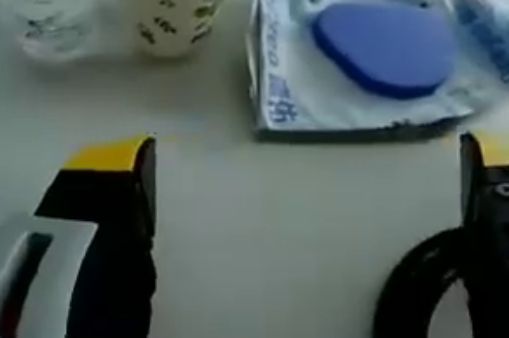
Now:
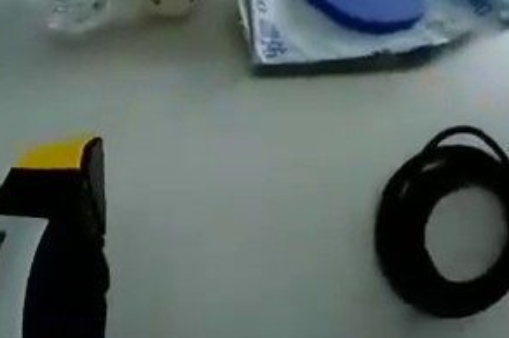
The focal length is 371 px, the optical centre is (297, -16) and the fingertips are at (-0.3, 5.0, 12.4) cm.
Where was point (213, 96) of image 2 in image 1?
[208, 158]
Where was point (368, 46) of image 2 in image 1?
[387, 114]
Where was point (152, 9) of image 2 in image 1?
[146, 48]
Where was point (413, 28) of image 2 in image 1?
[435, 94]
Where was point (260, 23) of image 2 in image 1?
[270, 79]
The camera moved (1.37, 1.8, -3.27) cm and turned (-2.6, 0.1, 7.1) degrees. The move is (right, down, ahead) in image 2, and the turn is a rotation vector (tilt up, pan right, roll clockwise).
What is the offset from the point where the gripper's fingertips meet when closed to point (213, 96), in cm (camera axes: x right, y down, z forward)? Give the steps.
In image 1: (208, 158)
Lens distortion: too large to triangulate
Depth ≈ 19.3 cm
Right of the camera ≈ -4.6 cm
Down from the camera ≈ 6.2 cm
From the fingertips = (right, down, depth) − fingertips = (-4.6, 6.2, 19.3) − (-0.3, 5.0, 12.4) = (-4.3, 1.2, 6.9) cm
Is that point where the fingertips would close? no
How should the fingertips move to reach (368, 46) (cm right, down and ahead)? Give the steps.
In image 1: (387, 114)
Lens distortion: too large to triangulate
Depth ≈ 23.4 cm
Right of the camera ≈ 4.6 cm
Down from the camera ≈ 4.0 cm
From the fingertips = (right, down, depth) − fingertips = (4.6, 4.0, 23.4) − (-0.3, 5.0, 12.4) = (4.9, -1.0, 11.0) cm
Is that point where the fingertips would close? no
